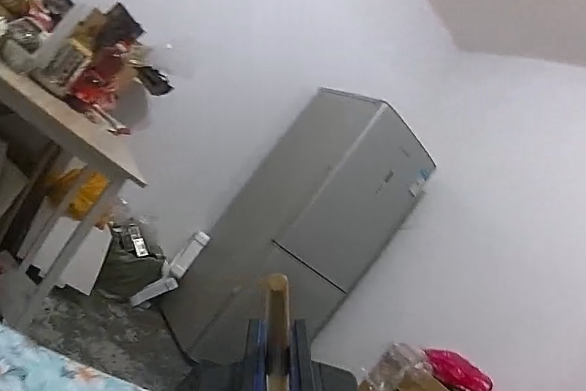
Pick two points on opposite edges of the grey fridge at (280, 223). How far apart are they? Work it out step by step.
Physical size ≈ 82.7 cm
Endpoints: (239, 192), (357, 282)
Size in the image = √((357 − 239)² + (282 − 192)²) = 148 px
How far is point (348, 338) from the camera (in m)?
2.417
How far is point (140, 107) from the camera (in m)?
2.218
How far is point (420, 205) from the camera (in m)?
2.572
